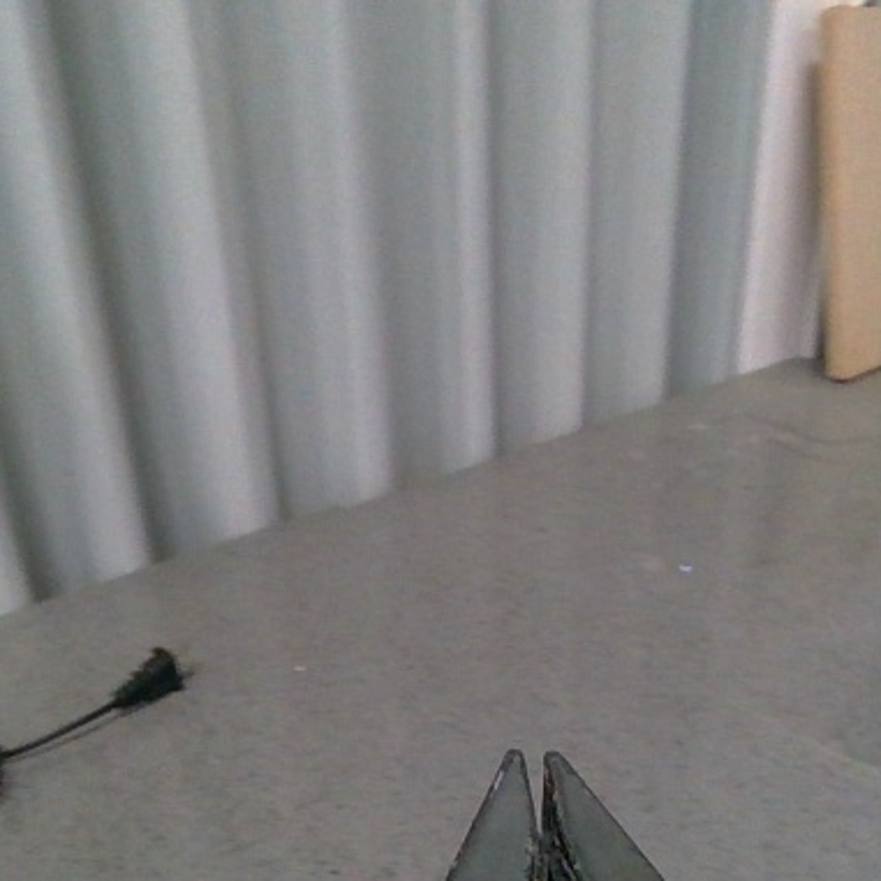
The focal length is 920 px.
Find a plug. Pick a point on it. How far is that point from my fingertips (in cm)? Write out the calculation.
Where the fingertips would meet: pixel (504, 772), depth: about 10.0 cm
Plug: pixel (158, 676), depth: about 54.1 cm
Forward = object depth - fingertip depth = 54.1 - 10.0 = 44.1 cm
Right of the fingertips: about -16.9 cm
Down from the fingertips: about 4.2 cm
Distance = sqrt(forward^2 + right^2 + down^2) = sqrt(44.1^2 + (-16.9)^2 + 4.2^2) = 47.4 cm
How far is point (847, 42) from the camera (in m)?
0.92
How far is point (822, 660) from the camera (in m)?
0.55
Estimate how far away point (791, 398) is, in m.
1.08
